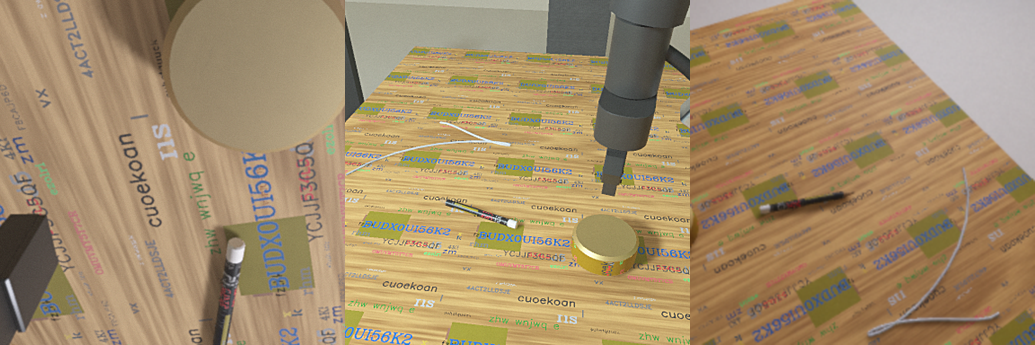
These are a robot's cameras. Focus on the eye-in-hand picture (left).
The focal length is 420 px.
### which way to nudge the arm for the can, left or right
Right.

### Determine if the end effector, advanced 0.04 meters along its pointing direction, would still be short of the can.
Yep.

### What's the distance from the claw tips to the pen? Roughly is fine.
0.20 meters.

